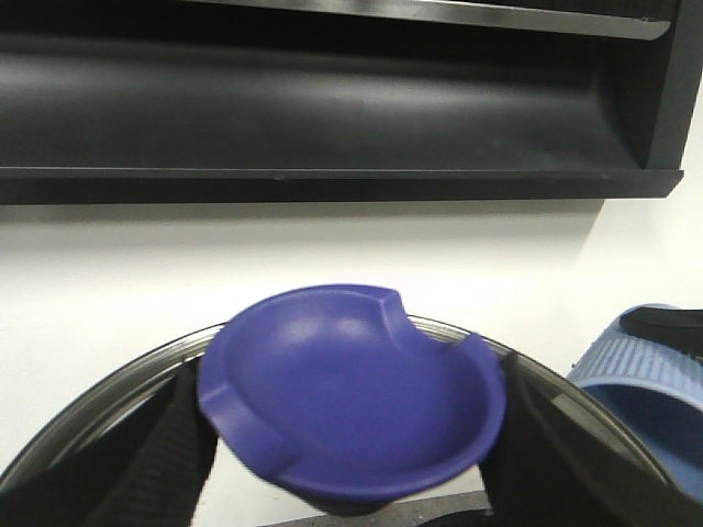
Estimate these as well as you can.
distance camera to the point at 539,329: 512mm
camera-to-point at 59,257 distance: 385mm
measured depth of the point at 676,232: 530mm
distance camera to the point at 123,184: 321mm
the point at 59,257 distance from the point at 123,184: 106mm
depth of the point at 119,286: 401mm
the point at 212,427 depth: 103mm
